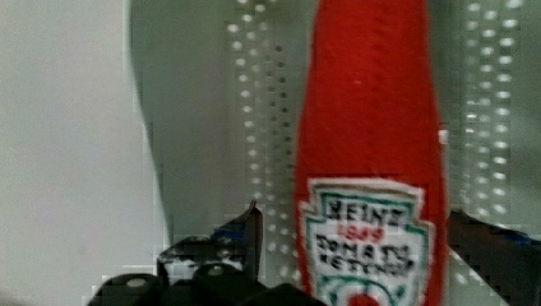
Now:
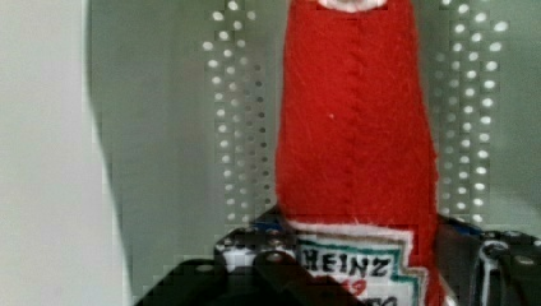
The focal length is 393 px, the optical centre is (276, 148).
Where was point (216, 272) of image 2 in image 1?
on the gripper
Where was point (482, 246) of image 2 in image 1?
on the gripper
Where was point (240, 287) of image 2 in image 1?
on the gripper
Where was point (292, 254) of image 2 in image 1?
on the gripper
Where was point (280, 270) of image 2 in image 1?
on the gripper
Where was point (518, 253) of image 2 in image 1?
on the gripper
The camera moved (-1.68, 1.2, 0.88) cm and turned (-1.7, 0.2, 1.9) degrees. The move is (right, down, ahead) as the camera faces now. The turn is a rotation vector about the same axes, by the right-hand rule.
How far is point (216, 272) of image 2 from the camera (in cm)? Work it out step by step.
Match in image 1: it moves with the camera, so can't triangulate
Depth by eye ≈ 10.2 cm
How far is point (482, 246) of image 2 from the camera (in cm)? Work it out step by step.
Match in image 1: it moves with the camera, so can't triangulate
Depth by eye ≈ 12.2 cm
